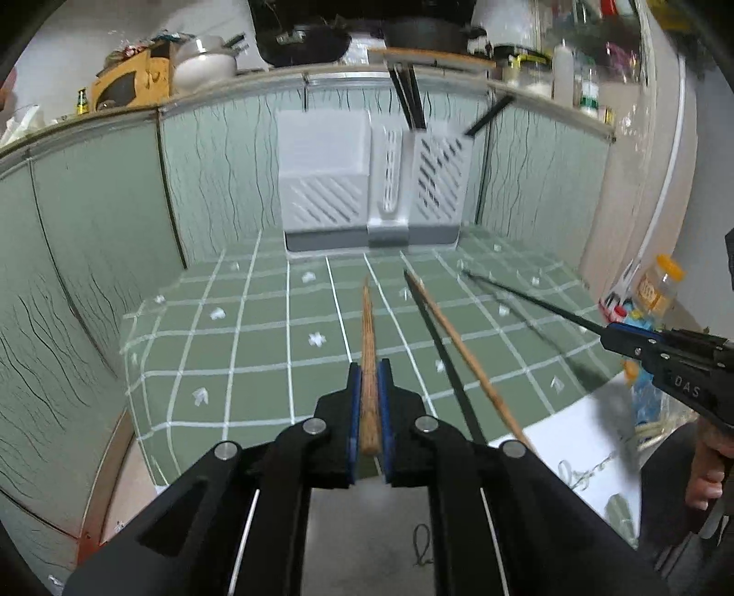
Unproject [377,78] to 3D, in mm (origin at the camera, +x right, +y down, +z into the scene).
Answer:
(26, -525, 503)

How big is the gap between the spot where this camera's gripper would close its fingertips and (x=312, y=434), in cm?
5.8

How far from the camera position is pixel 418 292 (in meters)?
0.300

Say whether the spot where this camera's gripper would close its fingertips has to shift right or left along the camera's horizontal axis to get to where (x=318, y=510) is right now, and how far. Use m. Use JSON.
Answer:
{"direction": "left", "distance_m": 0.027}

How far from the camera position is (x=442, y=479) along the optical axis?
57 mm

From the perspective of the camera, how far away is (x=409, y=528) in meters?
0.119

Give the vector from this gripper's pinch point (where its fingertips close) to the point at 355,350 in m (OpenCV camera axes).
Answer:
(-0.009, 0.004, 0.100)

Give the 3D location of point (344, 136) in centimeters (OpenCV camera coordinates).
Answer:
(-2.5, -19.3, 28.4)

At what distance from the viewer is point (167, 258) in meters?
0.714

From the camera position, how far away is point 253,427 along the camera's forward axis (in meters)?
0.168

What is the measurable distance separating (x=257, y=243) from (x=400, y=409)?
37.5 centimetres

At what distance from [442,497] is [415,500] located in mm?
110

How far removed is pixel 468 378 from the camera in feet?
0.687

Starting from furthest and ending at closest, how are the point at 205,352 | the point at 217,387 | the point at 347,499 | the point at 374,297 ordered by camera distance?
the point at 374,297 → the point at 205,352 → the point at 217,387 → the point at 347,499

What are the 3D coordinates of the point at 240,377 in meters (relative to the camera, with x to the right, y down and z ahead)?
(-0.099, 0.058, 0.202)

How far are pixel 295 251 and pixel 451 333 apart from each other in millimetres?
214

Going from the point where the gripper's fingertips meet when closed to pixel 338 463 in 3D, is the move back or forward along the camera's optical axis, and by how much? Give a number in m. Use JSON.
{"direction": "back", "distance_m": 0.063}

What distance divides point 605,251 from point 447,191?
2.329ft

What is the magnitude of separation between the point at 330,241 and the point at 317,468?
0.308 meters

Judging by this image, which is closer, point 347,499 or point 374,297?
point 347,499

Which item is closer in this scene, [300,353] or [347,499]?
[347,499]

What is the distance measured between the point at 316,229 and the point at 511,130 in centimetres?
58.4

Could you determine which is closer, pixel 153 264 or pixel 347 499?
pixel 347 499

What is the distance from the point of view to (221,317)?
25.6cm

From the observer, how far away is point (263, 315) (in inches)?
10.32

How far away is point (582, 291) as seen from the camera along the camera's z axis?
317 millimetres

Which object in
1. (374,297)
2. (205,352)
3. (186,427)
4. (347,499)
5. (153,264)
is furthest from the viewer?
(153,264)
